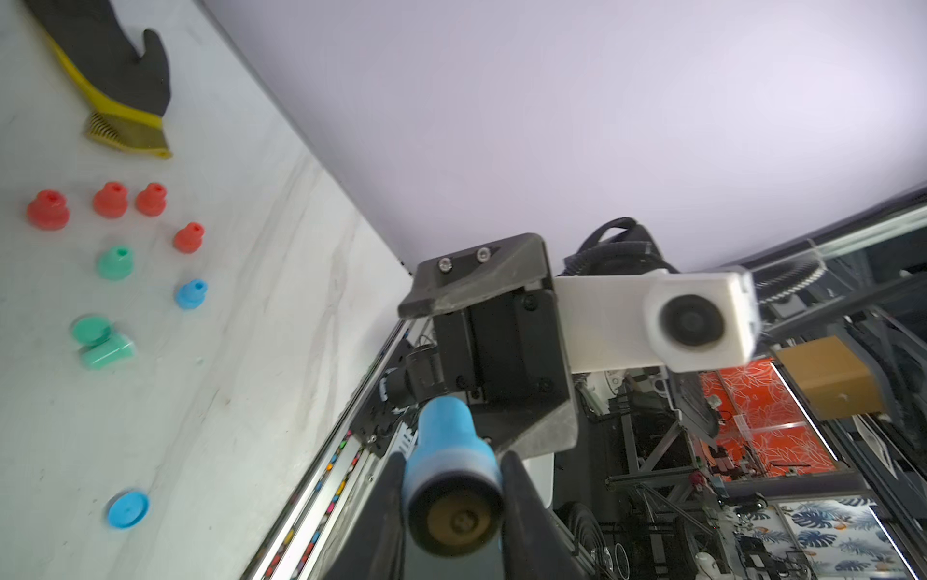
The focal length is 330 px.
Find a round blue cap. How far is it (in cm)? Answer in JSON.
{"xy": [128, 508], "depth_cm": 29.3}
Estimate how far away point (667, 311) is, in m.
0.140
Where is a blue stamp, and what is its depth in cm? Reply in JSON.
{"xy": [447, 441], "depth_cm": 8.7}
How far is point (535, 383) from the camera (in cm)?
17.1
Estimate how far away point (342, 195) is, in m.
0.675
